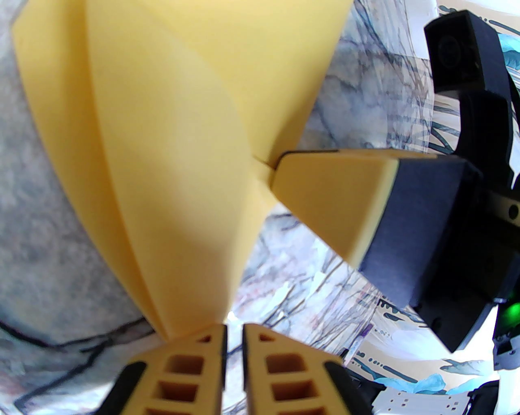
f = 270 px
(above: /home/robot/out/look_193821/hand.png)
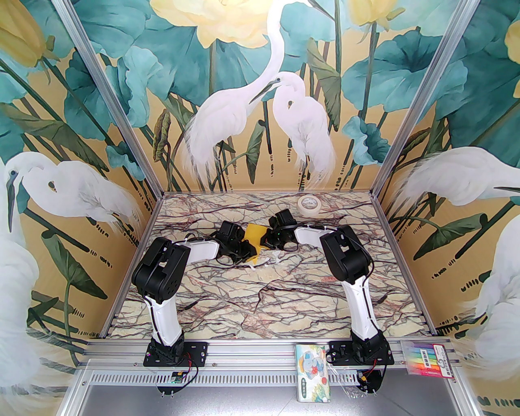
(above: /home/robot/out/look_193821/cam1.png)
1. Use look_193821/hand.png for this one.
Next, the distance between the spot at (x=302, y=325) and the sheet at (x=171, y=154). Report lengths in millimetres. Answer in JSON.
{"result_mm": 172}
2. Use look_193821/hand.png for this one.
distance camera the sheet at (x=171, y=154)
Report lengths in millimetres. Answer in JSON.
{"result_mm": 63}
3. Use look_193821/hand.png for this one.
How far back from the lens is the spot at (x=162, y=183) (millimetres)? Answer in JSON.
{"result_mm": 63}
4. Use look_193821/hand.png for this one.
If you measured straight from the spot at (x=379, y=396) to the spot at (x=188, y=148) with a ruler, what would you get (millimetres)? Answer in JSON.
{"result_mm": 515}
